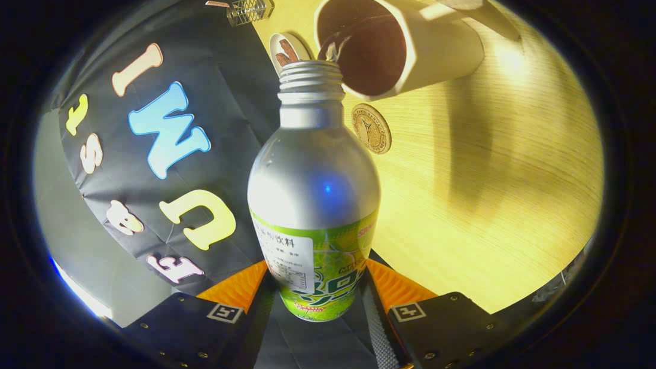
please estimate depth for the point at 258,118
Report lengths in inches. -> 25.1
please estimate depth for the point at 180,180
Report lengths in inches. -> 24.3
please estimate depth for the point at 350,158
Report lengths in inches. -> 3.1
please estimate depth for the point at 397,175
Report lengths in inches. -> 13.3
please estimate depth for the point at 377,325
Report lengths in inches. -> 2.8
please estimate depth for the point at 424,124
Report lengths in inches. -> 8.5
